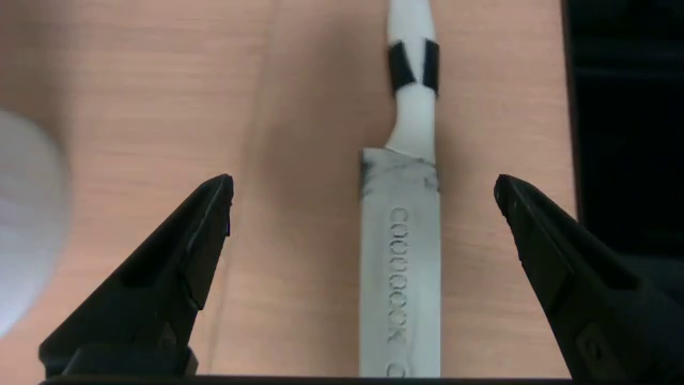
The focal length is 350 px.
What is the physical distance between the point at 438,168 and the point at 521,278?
78mm

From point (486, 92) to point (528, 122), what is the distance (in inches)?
1.30

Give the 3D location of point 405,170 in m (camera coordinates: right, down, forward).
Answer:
(0.038, -0.013, 0.203)

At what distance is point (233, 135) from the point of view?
239mm

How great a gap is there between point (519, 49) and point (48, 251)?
328 millimetres

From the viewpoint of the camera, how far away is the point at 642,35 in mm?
232

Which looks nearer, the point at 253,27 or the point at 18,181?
the point at 18,181

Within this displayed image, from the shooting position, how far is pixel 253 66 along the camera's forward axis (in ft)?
0.842

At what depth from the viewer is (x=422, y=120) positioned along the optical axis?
0.209 meters

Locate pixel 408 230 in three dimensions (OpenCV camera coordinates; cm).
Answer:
(3.8, 2.1, 19.4)

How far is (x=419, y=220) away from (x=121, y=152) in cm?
20.5

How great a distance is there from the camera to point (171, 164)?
0.235 meters

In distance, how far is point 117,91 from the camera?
257mm

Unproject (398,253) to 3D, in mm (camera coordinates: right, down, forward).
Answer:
(32, 33, 191)

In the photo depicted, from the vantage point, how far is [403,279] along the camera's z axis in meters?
0.187

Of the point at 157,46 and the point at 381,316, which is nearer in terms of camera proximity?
the point at 381,316

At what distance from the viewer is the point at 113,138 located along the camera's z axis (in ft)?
0.803

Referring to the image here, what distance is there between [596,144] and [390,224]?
0.140 meters

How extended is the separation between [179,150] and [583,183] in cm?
25.8

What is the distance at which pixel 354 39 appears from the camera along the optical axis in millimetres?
258
